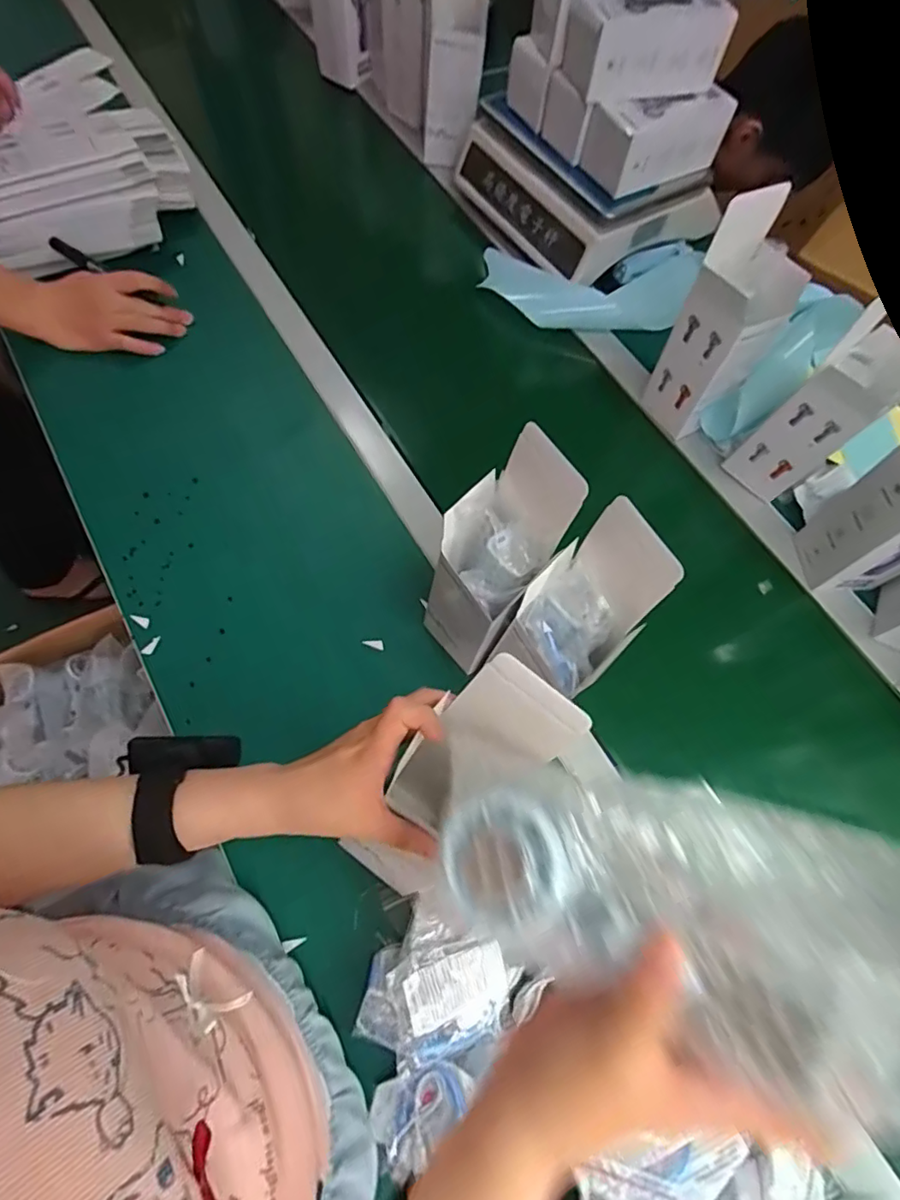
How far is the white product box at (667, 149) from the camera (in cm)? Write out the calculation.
Opposite edges: (580, 155), (727, 131)
Actual span ≈ 18.2 cm
Span in pixels = √((727 - 580)² + (155 - 131)²) = 149 px
Focal length ≈ 570 px
Distance from the camera = focal length · actual span / span in pixels = 570 · 18.2 / 149 = 69.6 cm
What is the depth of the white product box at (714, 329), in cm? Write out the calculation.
Opposite edges: (787, 185), (671, 440)
Actual span ≈ 30.0 cm
Span in pixels = √((787 - 671)² + (440 - 185)²) = 280 px
Distance from the camera = focal length · actual span / span in pixels = 570 · 30.0 / 280 = 61.1 cm
